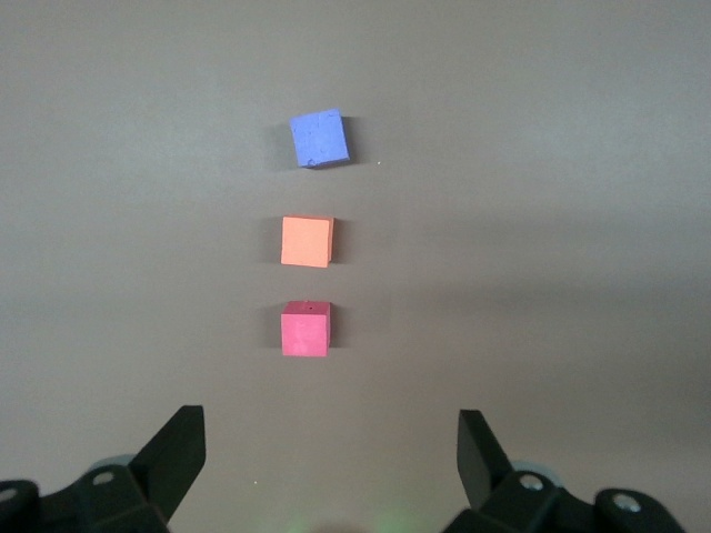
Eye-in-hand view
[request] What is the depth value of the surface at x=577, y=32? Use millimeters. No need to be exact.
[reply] Approx. 543 millimeters.
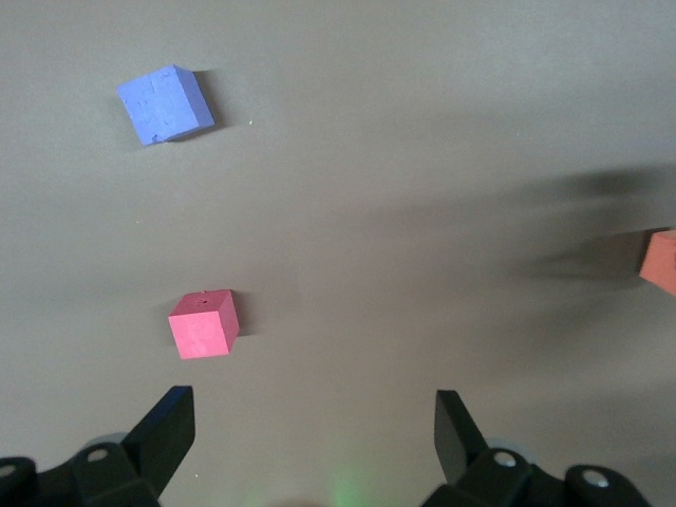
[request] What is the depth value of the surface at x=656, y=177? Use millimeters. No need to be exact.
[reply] Approx. 486 millimeters.
